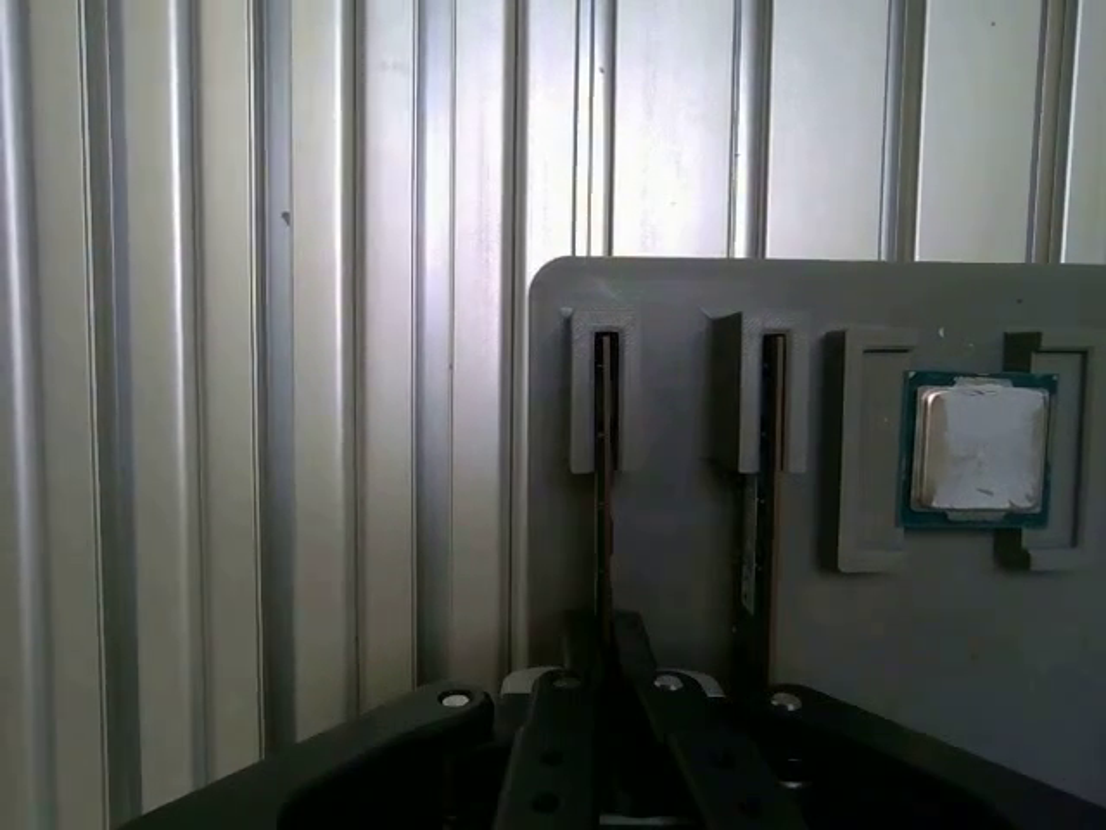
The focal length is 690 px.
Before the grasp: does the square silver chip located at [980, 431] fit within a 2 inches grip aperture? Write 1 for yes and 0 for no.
1

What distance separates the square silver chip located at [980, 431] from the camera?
15.7 centimeters

